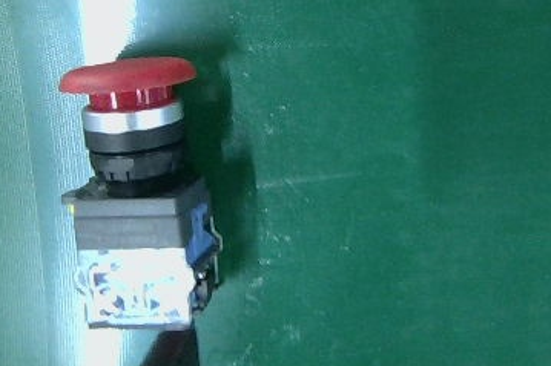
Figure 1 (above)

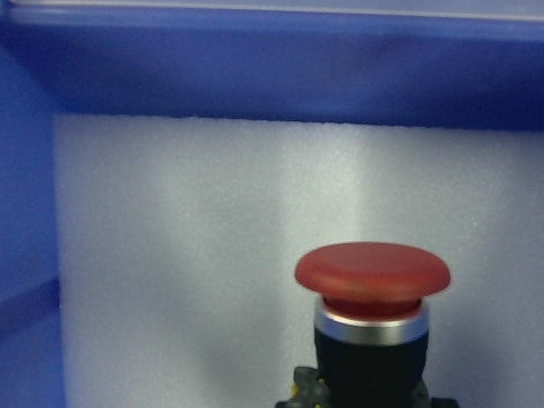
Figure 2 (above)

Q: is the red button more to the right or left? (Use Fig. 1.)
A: Left.
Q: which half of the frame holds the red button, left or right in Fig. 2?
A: Right.
